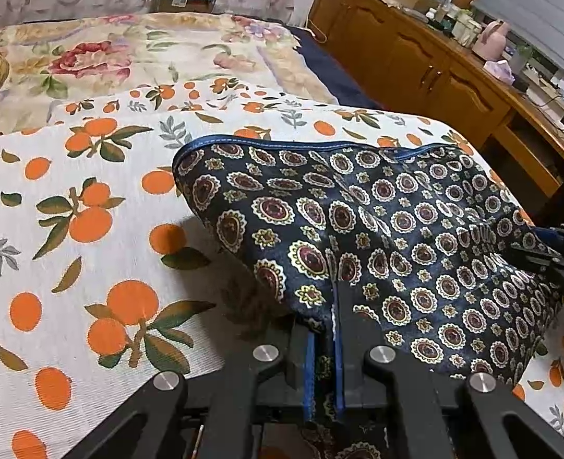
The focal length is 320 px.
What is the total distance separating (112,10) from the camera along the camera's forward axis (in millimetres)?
1315

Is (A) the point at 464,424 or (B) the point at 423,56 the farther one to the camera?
(B) the point at 423,56

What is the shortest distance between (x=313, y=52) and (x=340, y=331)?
123.0 centimetres

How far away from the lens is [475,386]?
61mm

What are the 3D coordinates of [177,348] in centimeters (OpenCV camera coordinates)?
(-5.1, 5.6, 14.1)

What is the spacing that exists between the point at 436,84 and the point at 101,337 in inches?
58.96

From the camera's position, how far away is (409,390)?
63 millimetres

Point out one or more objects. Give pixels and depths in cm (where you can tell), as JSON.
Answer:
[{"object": "navy garment", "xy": [360, 218]}, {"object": "wooden cabinet", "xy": [432, 70], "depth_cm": 121.0}, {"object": "orange-print sheet", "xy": [73, 238], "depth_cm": 15.3}, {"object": "floral blanket", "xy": [125, 45], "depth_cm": 78.0}]

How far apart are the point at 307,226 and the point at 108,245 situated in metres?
0.112

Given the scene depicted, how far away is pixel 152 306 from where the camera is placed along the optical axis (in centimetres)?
14.9

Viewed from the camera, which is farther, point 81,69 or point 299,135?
point 81,69

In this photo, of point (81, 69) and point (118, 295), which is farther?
point (81, 69)

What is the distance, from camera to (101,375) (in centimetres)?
12.1

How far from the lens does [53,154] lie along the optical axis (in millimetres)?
179

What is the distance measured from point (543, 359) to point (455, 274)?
140mm

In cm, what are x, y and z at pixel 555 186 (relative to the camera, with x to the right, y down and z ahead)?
(98.0, -14.7, 84.9)

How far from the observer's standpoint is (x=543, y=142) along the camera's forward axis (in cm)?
92.1

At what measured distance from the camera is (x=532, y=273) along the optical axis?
0.669 feet
